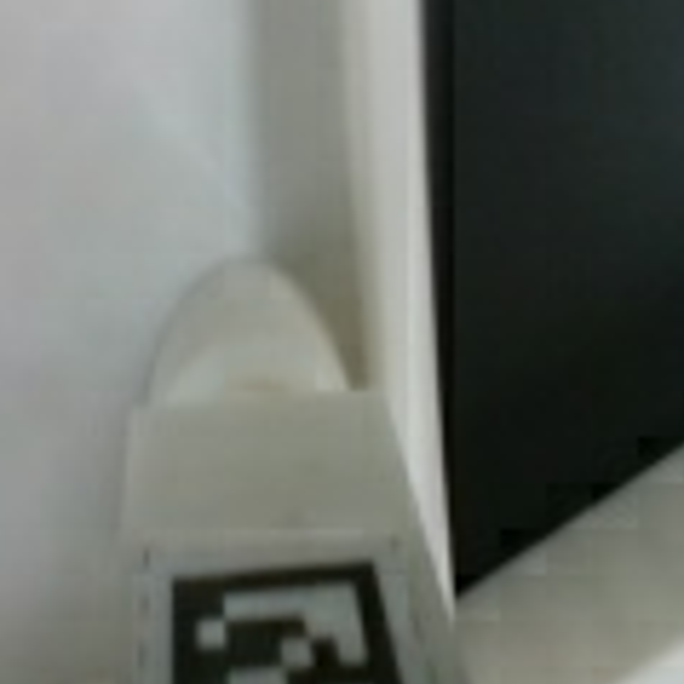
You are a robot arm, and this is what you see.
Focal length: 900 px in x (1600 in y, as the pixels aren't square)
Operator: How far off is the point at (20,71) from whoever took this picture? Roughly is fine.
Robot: Approx. 12 cm
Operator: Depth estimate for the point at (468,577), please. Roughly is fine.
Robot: Approx. 16 cm
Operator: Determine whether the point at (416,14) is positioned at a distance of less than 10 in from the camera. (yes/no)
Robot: Yes
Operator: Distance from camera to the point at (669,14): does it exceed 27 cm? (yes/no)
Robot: No
